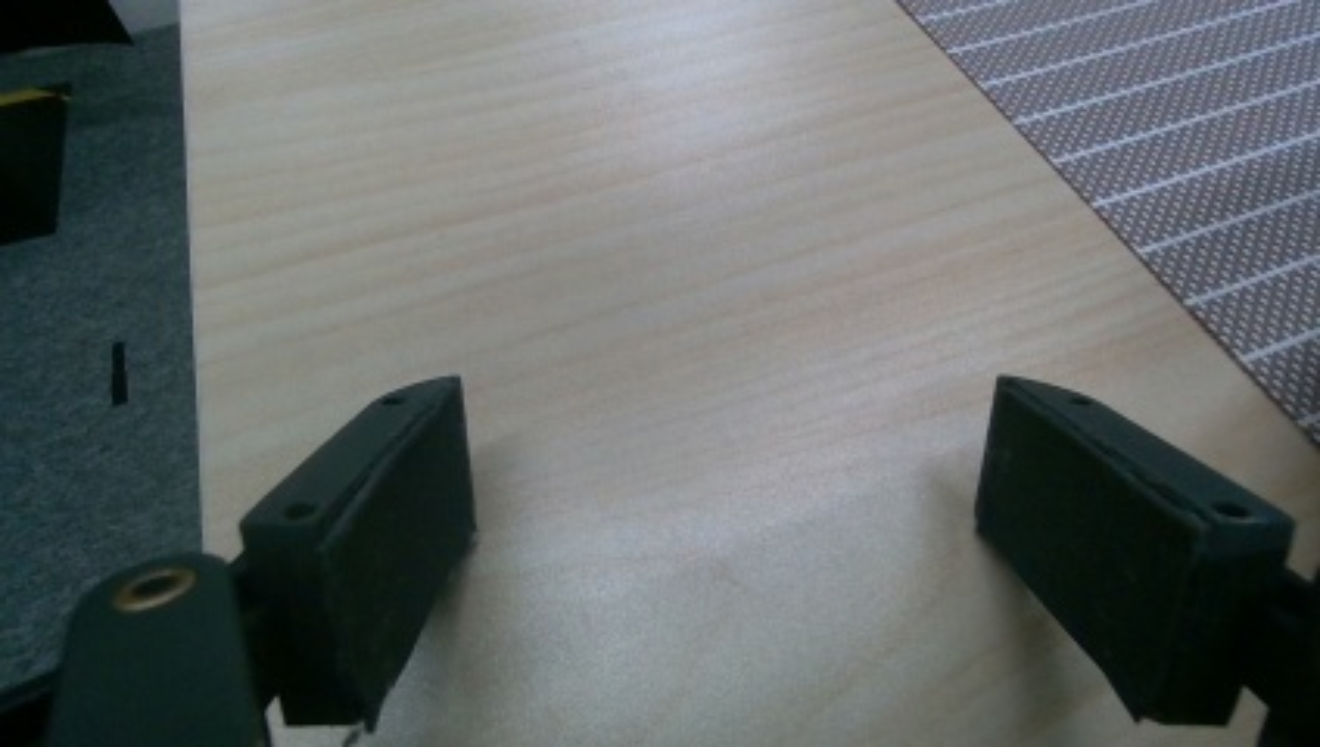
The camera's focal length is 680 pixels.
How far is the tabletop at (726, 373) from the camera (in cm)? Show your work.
True size ≈ 18.0 cm
Edges: (200, 373), (1243, 373)
Size in the image = 1243 - 200 = 1043 px
Distance from the camera = focal length × true size / size in the image = 680 × 18.0 / 1043 = 11.7 cm
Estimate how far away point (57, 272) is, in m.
0.971
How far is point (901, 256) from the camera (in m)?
0.128
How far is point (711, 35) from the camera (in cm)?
16.0
